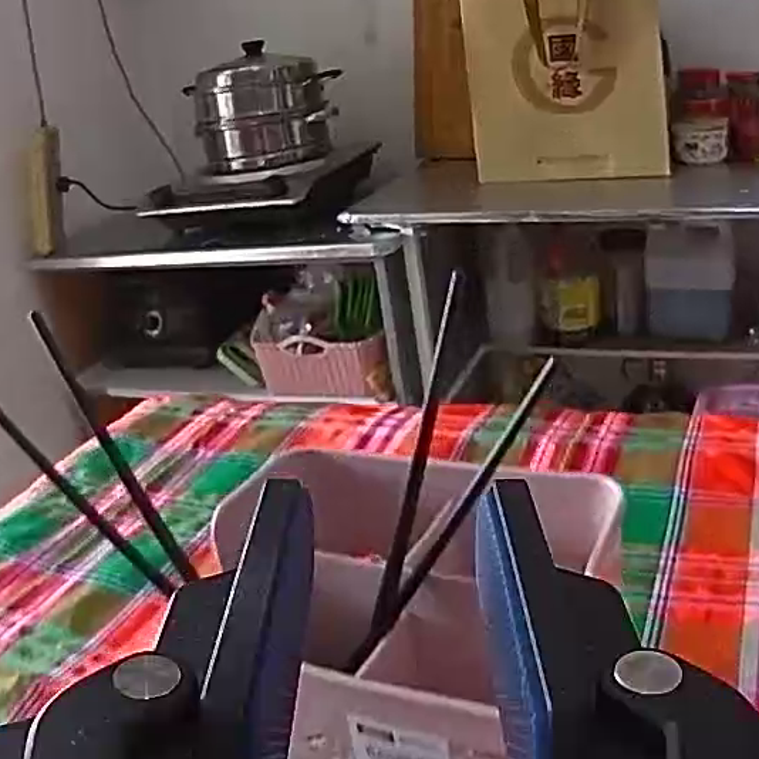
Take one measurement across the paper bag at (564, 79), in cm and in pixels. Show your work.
Real span ≈ 31.0 cm
Opposite edges: (468, 87), (663, 72)
Span in pixels = √((663 - 468)² + (87 - 72)²) = 196 px
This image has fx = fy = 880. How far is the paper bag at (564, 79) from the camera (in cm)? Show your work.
Depth = focal length · real span / span in pixels = 880 · 31.0 / 196 = 139.2 cm
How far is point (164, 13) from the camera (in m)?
1.84
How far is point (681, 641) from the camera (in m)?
0.40
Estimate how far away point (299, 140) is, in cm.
151.4
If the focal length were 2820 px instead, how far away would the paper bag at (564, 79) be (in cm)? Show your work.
Depth = focal length · real span / span in pixels = 2820 · 31.0 / 196 = 446.0 cm
